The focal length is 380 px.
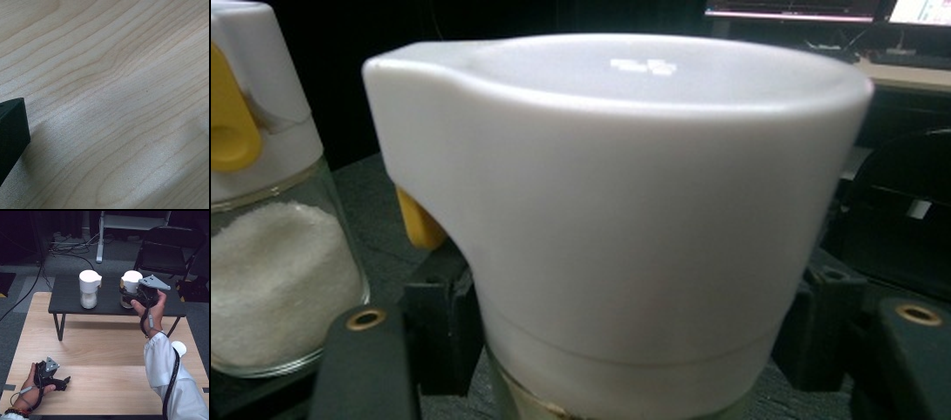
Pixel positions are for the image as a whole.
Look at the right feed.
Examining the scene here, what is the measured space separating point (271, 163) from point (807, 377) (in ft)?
0.472

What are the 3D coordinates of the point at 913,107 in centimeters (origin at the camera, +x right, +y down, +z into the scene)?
(118.3, -36.7, 133.2)

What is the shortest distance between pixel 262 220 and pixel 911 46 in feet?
5.938

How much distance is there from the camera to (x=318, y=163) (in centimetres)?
12.9

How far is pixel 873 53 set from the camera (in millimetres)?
1287

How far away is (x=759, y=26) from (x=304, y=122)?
1801 millimetres

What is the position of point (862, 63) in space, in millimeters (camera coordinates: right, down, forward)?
(919, -477, 1218)

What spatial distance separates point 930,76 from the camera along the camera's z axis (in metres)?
1.119

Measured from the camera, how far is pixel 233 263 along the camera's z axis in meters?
0.113

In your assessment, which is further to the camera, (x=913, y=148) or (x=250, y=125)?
(x=913, y=148)

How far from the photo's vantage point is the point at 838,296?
0.217 ft

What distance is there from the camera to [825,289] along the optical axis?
0.215 feet

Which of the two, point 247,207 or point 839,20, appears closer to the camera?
point 247,207

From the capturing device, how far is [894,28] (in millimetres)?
1306

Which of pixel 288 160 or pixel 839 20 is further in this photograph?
pixel 839 20

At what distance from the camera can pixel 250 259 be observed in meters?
0.116

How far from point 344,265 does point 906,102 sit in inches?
70.14
